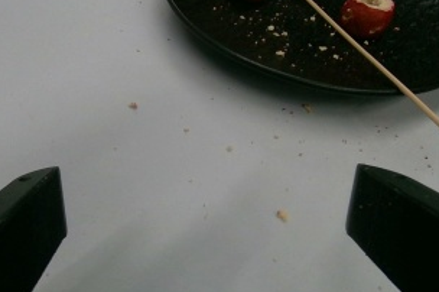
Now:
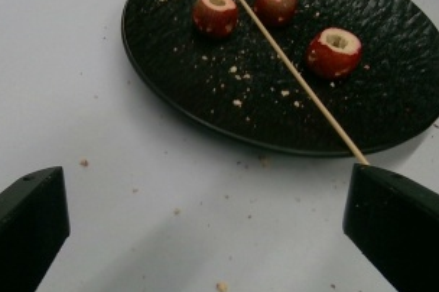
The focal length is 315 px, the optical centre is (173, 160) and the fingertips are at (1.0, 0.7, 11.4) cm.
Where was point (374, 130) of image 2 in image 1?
[415, 76]
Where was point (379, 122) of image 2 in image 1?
[418, 70]
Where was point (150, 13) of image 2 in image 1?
out of view
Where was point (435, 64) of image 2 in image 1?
out of view
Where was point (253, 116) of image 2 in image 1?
[297, 64]
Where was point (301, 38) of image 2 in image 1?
[329, 5]
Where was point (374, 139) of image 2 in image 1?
[417, 82]
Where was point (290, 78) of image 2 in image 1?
[326, 36]
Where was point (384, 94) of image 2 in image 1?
[418, 50]
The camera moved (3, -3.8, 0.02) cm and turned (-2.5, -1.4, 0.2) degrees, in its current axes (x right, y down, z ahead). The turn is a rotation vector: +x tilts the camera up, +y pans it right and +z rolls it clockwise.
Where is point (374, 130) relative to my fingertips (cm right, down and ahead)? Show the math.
Match in image 1: (415, 76)
Lens distortion: small
With the camera's turn undone = (415, 76) rotated by (2.5, 1.4, -0.2) degrees = (430, 58)
Shift in y = 58 − 130 = -72 px
Pixels from centre = 58 − 160 = -102 px
Depth = (focal length × move down − pixels from centre × move ahead) / shift = (315 × (-3.8) − (-102) × 0.02) / (-72) = (-1197 − (-2.04)) / (-72) = -1194.96 / (-72) = 16.6 cm
Right of the camera = (x − centre x) × depth / focal length = (374 − 173) × 16.6 / 315 = 10.6 cm
Down from the camera = (y − centre y) × depth / focal length = (130 − 160) × 16.6 / 315 = -1.6 cm
Offset = (right, down, depth) − fingertips = (10.6, -1.6, 16.6) − (1.0, 0.7, 11.4) = (9.6, -2.3, 5.2) cm
Would the fingertips close on that exact spot? no
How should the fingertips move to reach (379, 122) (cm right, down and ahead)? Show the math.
Match in image 1: (418, 70)
Lens distortion: small
With the camera's turn undone = (418, 70) rotated by (2.5, 1.4, -0.2) degrees = (434, 52)
Shift in y = 52 − 122 = -70 px
Pixels from centre = 52 − 160 = -108 px
Depth = (focal length × move down − pixels from centre × move ahead) / shift = (315 × (-3.8) − (-108) × 0.02) / (-70) = (-1197 − (-2.16)) / (-70) = -1194.84 / (-70) = 17.1 cm
Right of the camera = (x − centre x) × depth / focal length = (379 − 173) × 17.1 / 315 = 11.2 cm
Down from the camera = (y − centre y) × depth / focal length = (122 − 160) × 17.1 / 315 = -2.1 cm
Offset = (right, down, depth) − fingertips = (11.2, -2.1, 17.1) − (1.0, 0.7, 11.4) = (10.2, -2.8, 5.7) cm
Would the fingertips close on that exact spot? no
